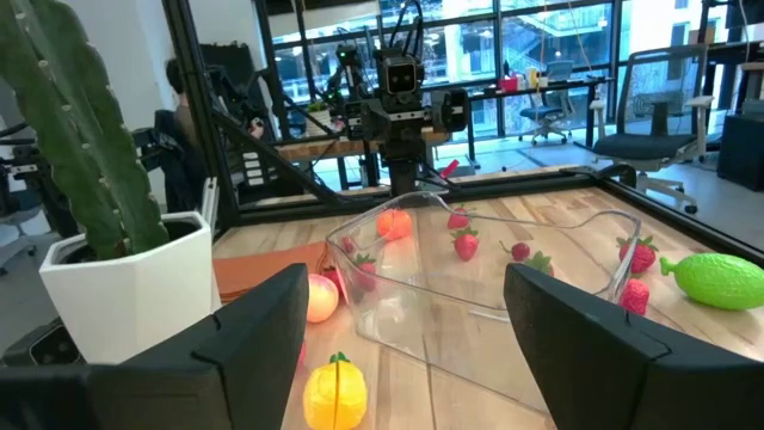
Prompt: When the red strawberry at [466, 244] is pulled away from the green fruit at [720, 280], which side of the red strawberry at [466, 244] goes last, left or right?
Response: right

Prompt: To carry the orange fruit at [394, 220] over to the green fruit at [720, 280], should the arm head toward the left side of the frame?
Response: no

